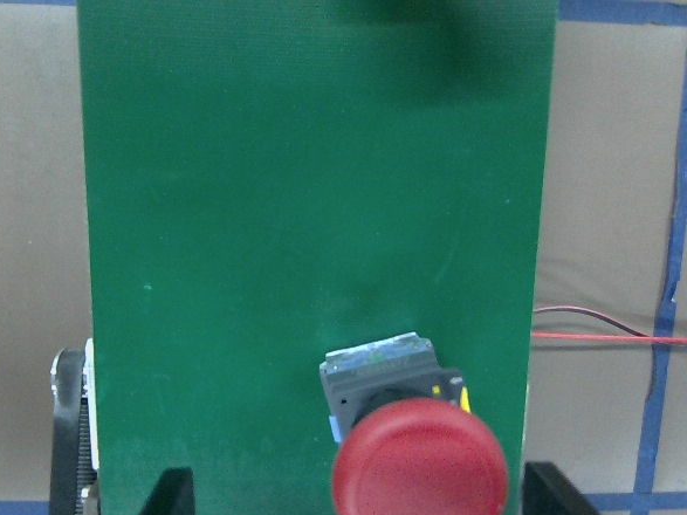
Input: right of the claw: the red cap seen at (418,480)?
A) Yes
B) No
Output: A)
